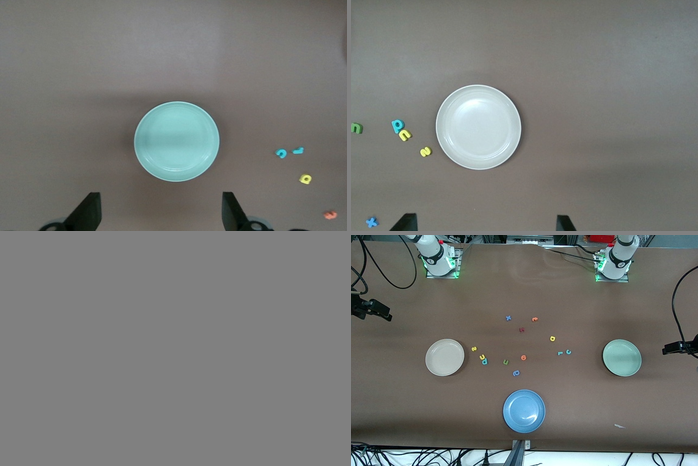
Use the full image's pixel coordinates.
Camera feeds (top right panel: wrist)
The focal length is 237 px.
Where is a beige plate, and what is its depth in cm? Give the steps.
Pixel: (478, 128)
Edges: (435, 127), (521, 127)
Size in pixels = 521 − 435 = 86 px
True size ≈ 20.1 cm
Depth = focal length × true size ÷ size in pixels = 237 × 20.1 ÷ 86 = 55.4 cm
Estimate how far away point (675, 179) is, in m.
0.564
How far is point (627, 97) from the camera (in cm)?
54.1
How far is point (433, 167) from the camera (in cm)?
59.4
